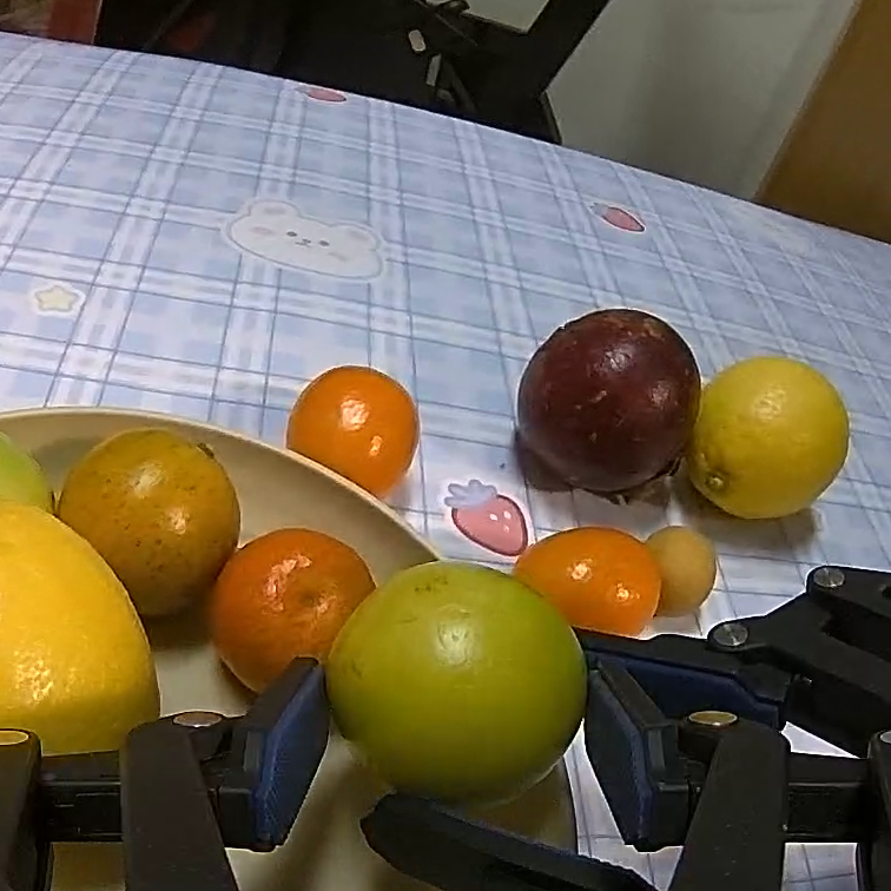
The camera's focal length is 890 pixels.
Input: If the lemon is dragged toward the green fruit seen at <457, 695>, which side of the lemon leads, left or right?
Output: right
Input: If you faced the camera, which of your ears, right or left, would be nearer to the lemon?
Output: right
